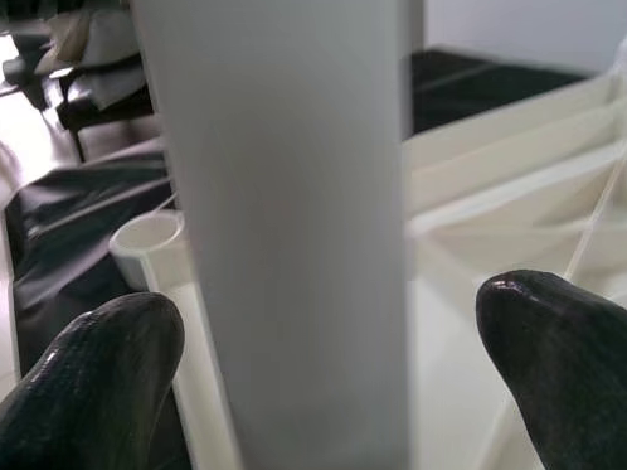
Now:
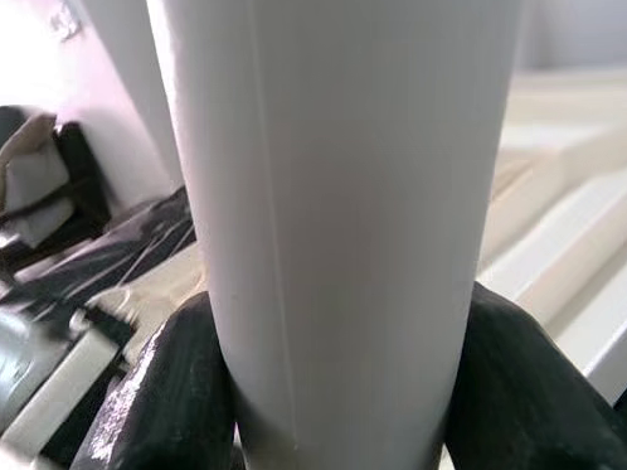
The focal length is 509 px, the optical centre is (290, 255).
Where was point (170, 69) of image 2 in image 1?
moved
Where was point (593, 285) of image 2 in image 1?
out of view
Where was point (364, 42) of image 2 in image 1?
out of view
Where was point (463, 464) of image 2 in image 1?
on the gripper
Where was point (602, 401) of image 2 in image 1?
on the gripper
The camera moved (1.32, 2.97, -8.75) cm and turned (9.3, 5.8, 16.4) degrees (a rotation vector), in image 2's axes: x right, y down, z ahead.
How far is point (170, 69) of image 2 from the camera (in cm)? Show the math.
Match in image 1: it moved, so can't triangulate
Estimated depth ≈ 5.6 cm
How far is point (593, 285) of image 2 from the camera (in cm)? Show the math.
Match in image 1: out of view, so can't triangulate
Estimated depth ≈ 29.5 cm
